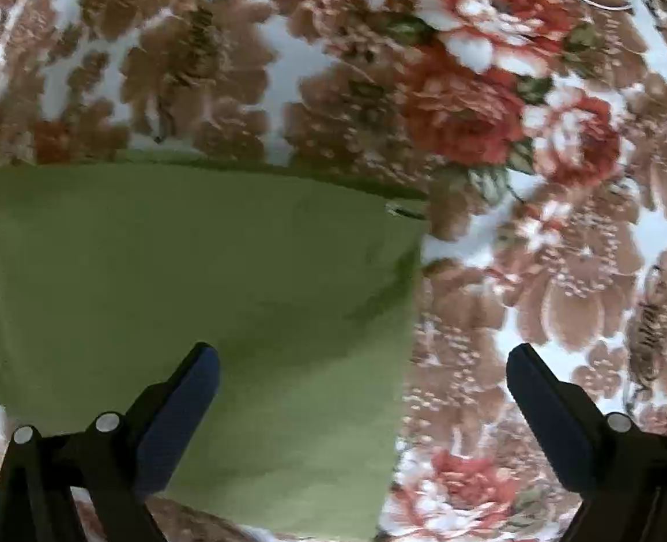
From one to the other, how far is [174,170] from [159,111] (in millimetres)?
101

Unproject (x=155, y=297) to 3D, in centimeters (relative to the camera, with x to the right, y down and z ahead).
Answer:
(-16.9, 2.6, 30.5)

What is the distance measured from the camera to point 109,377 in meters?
0.302

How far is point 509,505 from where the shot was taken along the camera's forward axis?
32.0 cm

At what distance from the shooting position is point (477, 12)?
11.31 inches

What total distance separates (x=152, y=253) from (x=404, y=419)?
11.52 inches

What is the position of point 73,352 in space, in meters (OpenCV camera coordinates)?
(-0.286, 0.091, 0.302)

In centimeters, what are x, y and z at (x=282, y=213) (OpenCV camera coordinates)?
(-4.5, -5.1, 30.8)

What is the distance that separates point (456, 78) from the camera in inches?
12.02

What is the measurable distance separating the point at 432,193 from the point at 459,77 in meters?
0.130

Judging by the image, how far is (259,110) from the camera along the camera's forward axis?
1.072 feet

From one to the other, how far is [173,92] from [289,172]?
176 millimetres

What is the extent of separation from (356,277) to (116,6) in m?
0.508

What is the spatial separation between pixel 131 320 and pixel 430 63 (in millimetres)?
395

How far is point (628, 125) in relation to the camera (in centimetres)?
28.1

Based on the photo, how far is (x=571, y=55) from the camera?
277mm

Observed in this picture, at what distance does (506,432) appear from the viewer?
322 mm

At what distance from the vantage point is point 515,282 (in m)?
0.316
